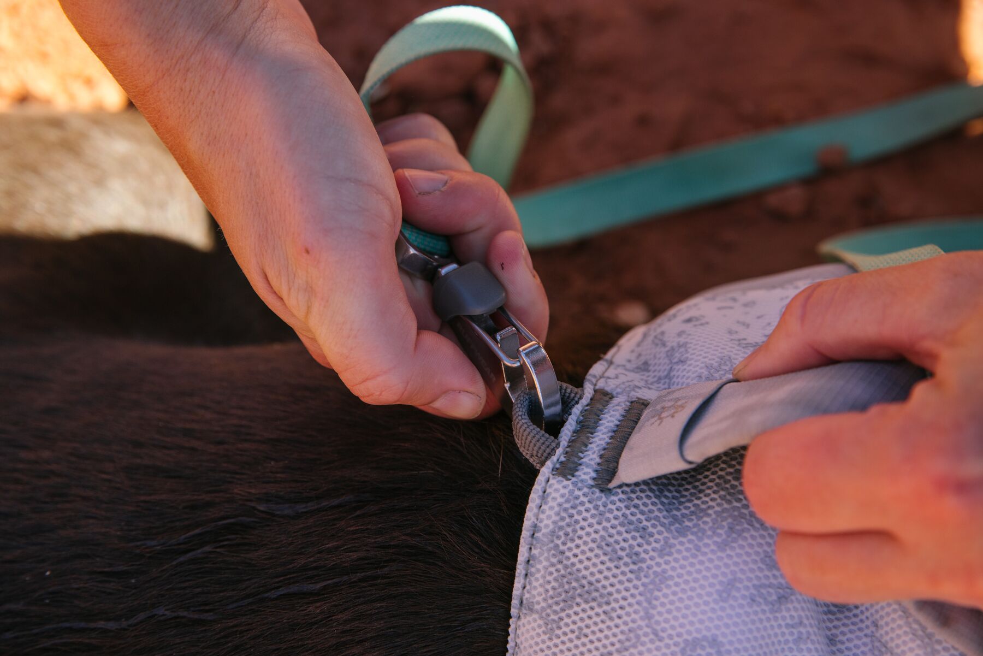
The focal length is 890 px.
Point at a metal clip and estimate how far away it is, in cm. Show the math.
Pixel: (495, 343)
Edges: (400, 233), (561, 424)
Apparent span = sqrt((561 - 400)^2 + (424 - 233)^2) = 250 px
True span ≈ 6.9 cm
Depth = focal length * true span / apparent span = 890 * 6.9 / 250 = 24.6 cm
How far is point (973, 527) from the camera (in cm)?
15.6
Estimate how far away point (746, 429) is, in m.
0.185
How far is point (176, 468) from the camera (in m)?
0.267
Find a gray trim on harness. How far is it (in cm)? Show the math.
Pixel: (751, 411)
Edges: (621, 453), (922, 370)
Apparent span = sqrt((922 - 621)^2 + (453 - 370)^2) = 312 px
True span ≈ 6.7 cm
Depth = focal length * true span / apparent span = 890 * 6.7 / 312 = 19.1 cm
